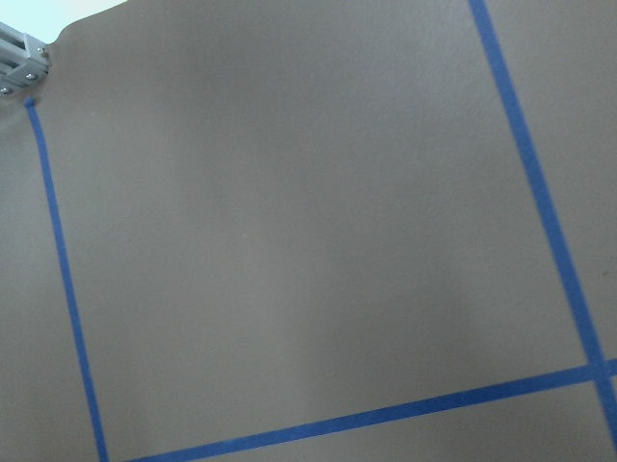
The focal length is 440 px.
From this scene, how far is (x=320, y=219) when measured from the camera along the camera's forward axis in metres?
0.34

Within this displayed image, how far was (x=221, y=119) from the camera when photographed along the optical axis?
0.38 metres

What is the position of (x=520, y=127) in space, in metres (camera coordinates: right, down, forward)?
(0.146, -0.070, 0.306)

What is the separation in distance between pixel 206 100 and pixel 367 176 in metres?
0.16

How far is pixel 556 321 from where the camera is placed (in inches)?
11.54

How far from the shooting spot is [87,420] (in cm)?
39.8

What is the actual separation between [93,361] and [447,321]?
30.9 cm

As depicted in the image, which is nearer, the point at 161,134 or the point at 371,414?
the point at 371,414

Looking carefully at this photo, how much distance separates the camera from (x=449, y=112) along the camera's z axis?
0.32m

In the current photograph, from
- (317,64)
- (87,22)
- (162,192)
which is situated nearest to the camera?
(317,64)

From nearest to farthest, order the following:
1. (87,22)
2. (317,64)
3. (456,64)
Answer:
(456,64) → (317,64) → (87,22)

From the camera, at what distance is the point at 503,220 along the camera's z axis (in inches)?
12.04

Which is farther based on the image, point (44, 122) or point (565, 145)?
point (44, 122)

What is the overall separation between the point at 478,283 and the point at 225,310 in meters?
0.20

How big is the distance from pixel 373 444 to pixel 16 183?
0.41 m

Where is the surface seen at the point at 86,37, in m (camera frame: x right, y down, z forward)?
(-0.212, -0.184, 0.424)

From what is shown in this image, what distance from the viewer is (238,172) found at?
1.208 ft

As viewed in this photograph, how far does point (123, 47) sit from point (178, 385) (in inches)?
12.12

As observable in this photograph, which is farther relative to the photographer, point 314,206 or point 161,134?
point 161,134

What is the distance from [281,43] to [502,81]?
17.4 cm

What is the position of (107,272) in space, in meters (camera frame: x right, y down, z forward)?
(-0.181, 0.039, 0.401)

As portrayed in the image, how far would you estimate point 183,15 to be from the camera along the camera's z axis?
39.3 centimetres

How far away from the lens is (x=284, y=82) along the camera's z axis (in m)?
0.36
